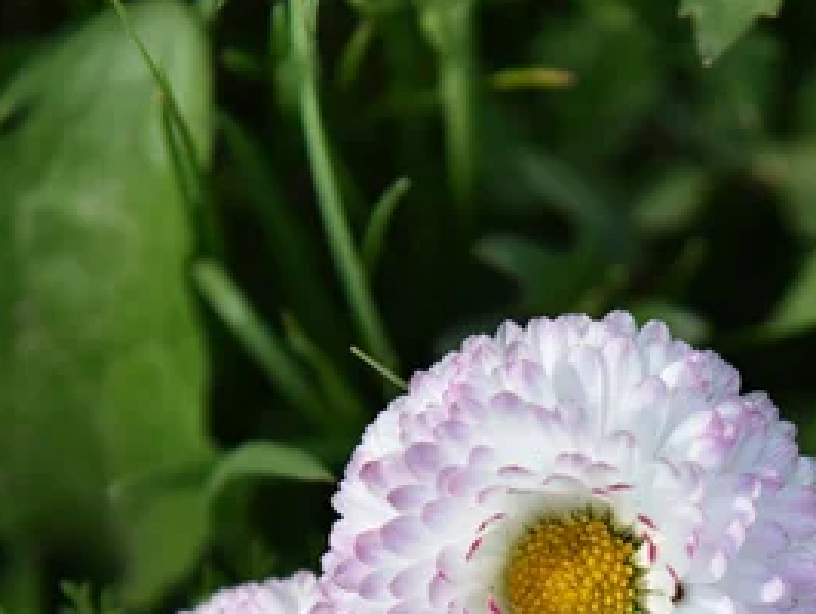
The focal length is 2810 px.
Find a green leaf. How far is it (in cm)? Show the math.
Position in the image: (78, 305)
Endpoints: (65, 557), (90, 23)
Size in pixels = √((90 − 65)² + (557 − 23)²) = 535 px
Actual size ≈ 5.1 cm
Distance = focal length × actual size / size in pixels = 2810 × 5.1 / 535 = 26.8 cm
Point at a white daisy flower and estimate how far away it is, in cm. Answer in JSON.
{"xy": [587, 578], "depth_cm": 22.4}
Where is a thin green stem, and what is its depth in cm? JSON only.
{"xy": [326, 164], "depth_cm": 24.2}
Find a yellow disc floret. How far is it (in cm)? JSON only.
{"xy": [572, 584], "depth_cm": 22.4}
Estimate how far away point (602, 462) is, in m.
0.213
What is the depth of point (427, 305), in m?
0.282
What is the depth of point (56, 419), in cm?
27.5
